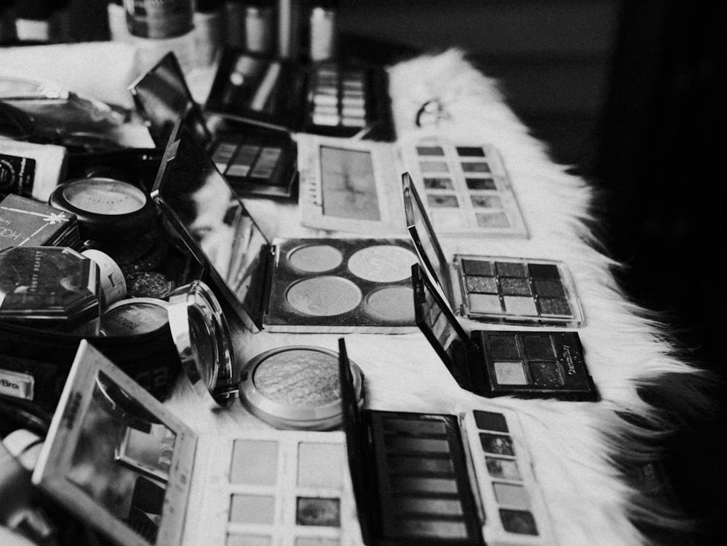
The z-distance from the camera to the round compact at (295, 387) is 98cm.
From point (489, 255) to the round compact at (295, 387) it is 22cm.
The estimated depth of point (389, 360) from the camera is 102cm.
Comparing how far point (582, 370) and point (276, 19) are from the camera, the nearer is point (582, 370).
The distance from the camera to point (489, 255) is 112cm.
